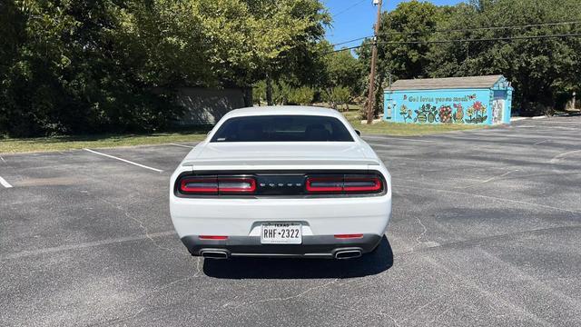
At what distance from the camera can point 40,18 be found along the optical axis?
632 inches

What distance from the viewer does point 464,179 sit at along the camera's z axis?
970 cm

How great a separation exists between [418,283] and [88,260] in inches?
129

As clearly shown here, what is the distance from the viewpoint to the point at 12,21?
17.6 m

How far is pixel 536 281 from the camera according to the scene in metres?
4.18

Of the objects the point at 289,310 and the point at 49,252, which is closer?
the point at 289,310

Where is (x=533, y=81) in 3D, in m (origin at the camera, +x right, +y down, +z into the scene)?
(22.77, -7.71, 43.44)

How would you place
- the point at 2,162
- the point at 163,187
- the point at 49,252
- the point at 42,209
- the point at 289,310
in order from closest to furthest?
the point at 289,310
the point at 49,252
the point at 42,209
the point at 163,187
the point at 2,162

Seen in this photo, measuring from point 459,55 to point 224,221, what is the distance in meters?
45.6

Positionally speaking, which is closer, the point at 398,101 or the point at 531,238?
the point at 531,238

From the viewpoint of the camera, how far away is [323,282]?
4.19 metres

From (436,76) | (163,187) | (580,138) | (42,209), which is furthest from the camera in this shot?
(436,76)

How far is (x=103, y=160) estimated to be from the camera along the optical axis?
41.3 ft

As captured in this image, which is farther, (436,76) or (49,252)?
(436,76)

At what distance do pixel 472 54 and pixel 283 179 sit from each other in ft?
147

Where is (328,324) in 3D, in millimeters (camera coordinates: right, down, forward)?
(276, 1181, 3395)

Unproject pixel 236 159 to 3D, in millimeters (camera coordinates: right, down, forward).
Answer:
(-465, -35, 3984)

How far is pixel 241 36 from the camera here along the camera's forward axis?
70.9ft

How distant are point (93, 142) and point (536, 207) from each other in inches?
618

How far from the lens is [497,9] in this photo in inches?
1660

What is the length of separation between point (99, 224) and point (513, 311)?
4.90 meters

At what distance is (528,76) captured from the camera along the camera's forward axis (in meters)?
42.2

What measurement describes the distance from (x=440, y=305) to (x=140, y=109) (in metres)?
21.4
